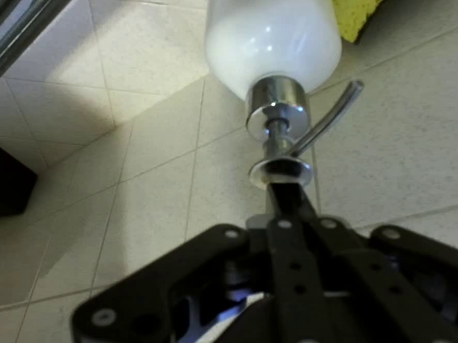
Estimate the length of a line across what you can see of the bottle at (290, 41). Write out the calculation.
Real size ≈ 6.9 cm
Endpoints: (205, 41), (340, 41)
Size in the image = 340 − 205 = 135 px
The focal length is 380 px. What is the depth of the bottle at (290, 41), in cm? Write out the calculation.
Distance from the camera = focal length × real size ÷ size in the image = 380 × 6.9 ÷ 135 = 19.4 cm
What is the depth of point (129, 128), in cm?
44.4
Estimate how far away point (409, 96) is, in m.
0.22
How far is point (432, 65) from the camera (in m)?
0.22
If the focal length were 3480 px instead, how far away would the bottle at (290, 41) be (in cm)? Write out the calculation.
Distance from the camera = focal length × real size ÷ size in the image = 3480 × 6.9 ÷ 135 = 177.9 cm
